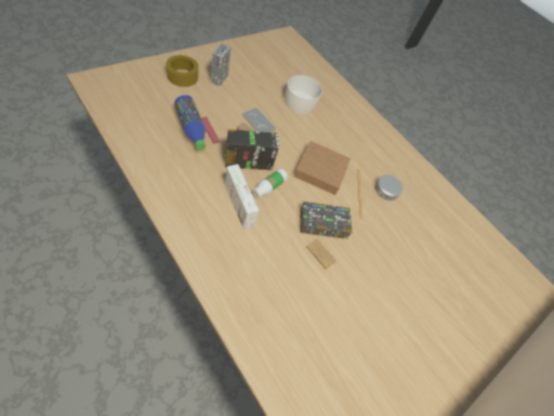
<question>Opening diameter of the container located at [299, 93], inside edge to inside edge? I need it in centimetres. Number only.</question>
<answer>12.2</answer>
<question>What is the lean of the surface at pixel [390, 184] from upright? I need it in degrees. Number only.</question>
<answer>90</answer>
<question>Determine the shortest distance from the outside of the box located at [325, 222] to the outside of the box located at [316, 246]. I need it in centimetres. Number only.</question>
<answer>1.6</answer>
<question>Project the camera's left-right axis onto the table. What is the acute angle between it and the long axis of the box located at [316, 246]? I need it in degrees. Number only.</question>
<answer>50</answer>
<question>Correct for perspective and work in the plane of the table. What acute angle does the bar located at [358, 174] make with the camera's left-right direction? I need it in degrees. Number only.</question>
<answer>85</answer>
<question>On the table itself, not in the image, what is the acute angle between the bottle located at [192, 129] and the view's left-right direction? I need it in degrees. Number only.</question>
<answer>67</answer>
